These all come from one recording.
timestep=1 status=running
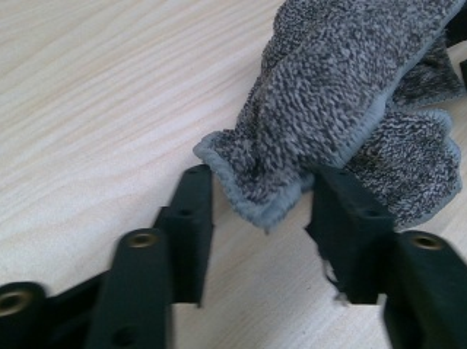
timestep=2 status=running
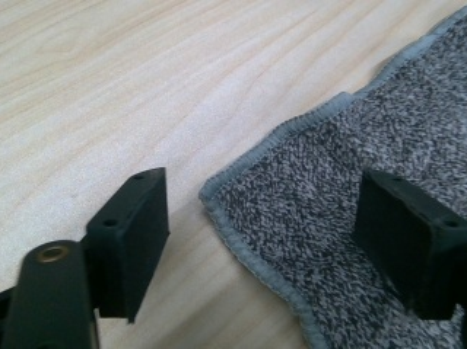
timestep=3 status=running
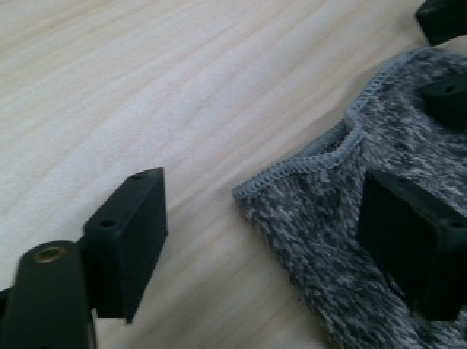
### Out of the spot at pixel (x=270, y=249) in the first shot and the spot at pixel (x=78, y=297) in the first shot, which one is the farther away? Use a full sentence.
Comparing how far the spot at pixel (x=270, y=249) in the first shot and the spot at pixel (x=78, y=297) in the first shot are from the camera, the farther is the spot at pixel (x=270, y=249) in the first shot.

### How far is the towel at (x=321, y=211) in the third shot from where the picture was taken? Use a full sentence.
The distance between the lens and the towel at (x=321, y=211) in the third shot is 9.8 cm.

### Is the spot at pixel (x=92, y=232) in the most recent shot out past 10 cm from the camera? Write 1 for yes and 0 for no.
0

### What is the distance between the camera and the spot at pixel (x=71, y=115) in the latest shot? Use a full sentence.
Along the camera's viewing axis, the spot at pixel (x=71, y=115) in the latest shot is 12.2 cm out.

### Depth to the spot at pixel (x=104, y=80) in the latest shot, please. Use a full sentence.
Relative to the camera, the spot at pixel (x=104, y=80) in the latest shot sits at a depth of 12.9 cm.

